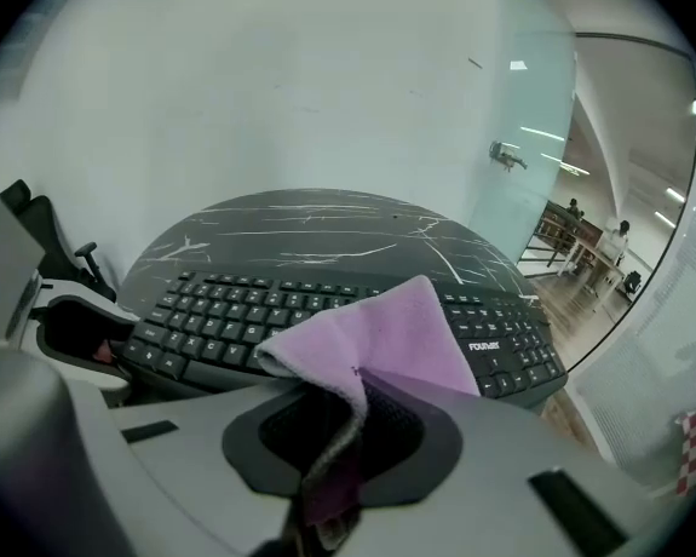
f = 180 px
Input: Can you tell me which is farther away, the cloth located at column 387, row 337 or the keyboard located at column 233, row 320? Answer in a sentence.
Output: The keyboard sits farther back.
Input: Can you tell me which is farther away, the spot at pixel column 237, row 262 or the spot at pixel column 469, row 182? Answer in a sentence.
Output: The spot at pixel column 469, row 182 sits farther back.
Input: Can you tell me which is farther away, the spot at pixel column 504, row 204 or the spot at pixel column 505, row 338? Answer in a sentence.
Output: The spot at pixel column 504, row 204 sits farther back.
